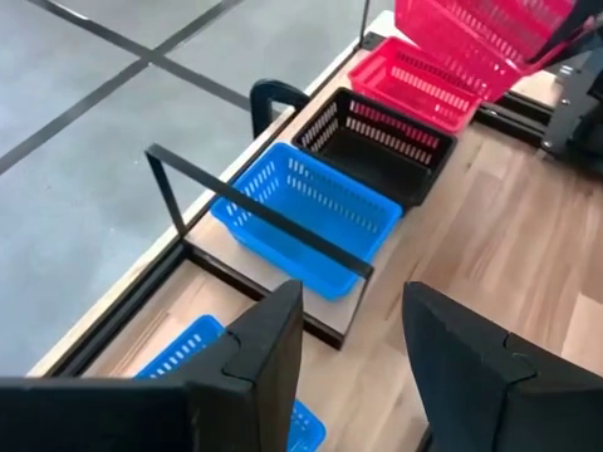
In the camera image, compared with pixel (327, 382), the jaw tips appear higher.
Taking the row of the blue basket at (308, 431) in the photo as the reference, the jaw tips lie above it.
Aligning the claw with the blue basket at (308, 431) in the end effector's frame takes 2.4 centimeters left and 24.3 centimeters down.
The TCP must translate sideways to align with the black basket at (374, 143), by 5.4 centimeters right.
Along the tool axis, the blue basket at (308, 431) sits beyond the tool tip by 18.8 centimeters.
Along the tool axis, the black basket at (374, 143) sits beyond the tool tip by 42.9 centimeters.
